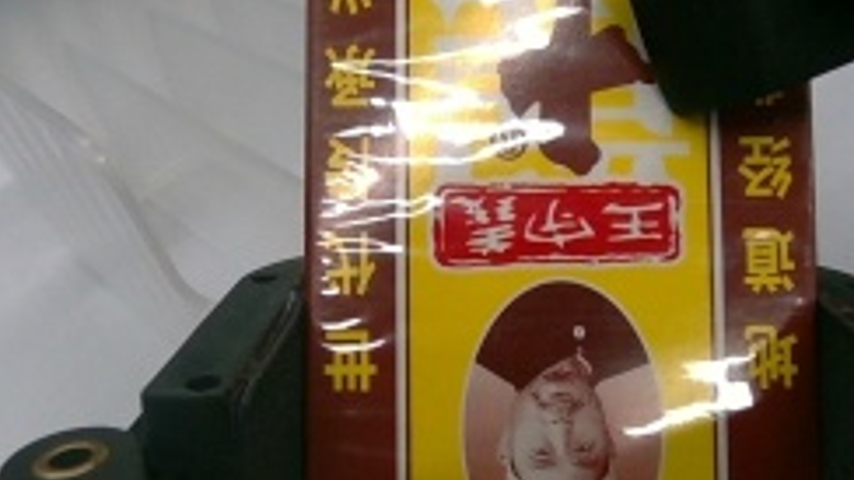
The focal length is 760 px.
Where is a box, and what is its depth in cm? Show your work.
Location: (565, 460)
Endpoints: (309, 261), (813, 261)
Size in the image = 813 - 309 = 504 px
Actual size ≈ 5.2 cm
Depth = focal length · actual size / size in the image = 760 · 5.2 / 504 = 7.8 cm
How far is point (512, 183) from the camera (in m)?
0.078
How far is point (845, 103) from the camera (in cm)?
29.2
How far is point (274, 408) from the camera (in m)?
0.070
